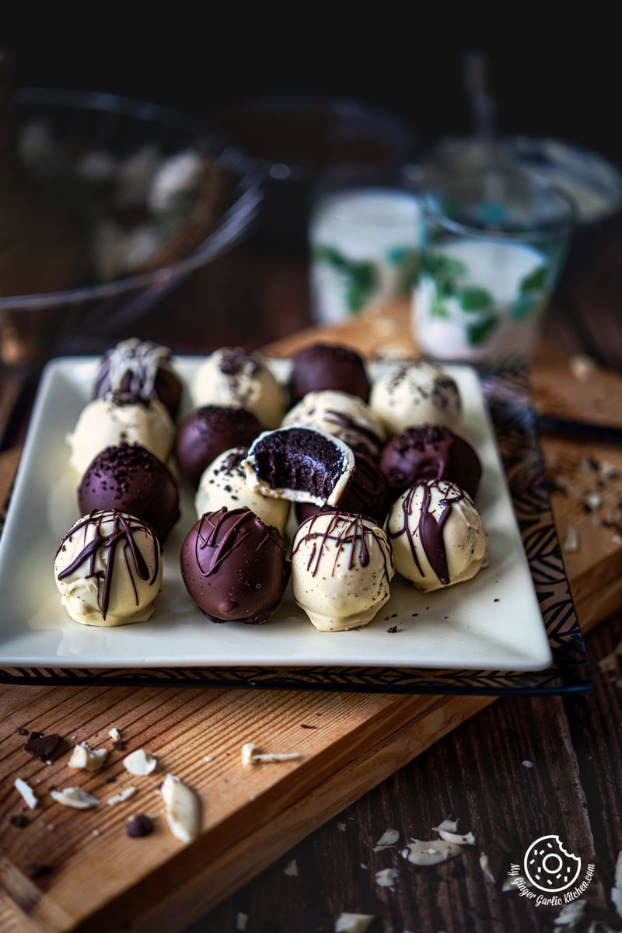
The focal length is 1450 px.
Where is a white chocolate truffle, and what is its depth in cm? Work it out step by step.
Location: (340, 570)
Edge pixels: (338, 512), (342, 630)
Apparent span = √((342 - 338)² + (630 - 512)²) = 118 px
Physical span ≈ 3.5 cm
Depth = focal length × physical span / apparent span = 1450 × 3.5 / 118 = 43.0 cm
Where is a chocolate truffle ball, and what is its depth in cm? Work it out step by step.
Location: (234, 566)
Edge pixels: (210, 512), (260, 621)
Apparent span = √((260 - 210)² + (621 - 512)²) = 120 px
Physical span ≈ 3.5 cm
Depth = focal length × physical span / apparent span = 1450 × 3.5 / 120 = 42.3 cm
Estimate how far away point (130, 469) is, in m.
0.452
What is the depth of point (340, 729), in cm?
42.4
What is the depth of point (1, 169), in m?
0.610
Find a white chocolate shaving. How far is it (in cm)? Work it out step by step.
Location: (181, 808)
Edge pixels: (171, 774), (190, 841)
Apparent span = √((190 - 171)² + (841 - 774)²) = 70 px
Physical span ≈ 1.9 cm
Depth = focal length × physical span / apparent span = 1450 × 1.9 / 70 = 39.4 cm
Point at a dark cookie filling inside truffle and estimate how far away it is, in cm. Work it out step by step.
Location: (298, 461)
Edge pixels: (253, 452), (342, 471)
Apparent span = √((342 - 253)² + (471 - 452)²) = 91 px
Physical span ≈ 2.9 cm
Depth = focal length × physical span / apparent span = 1450 × 2.9 / 91 = 46.2 cm
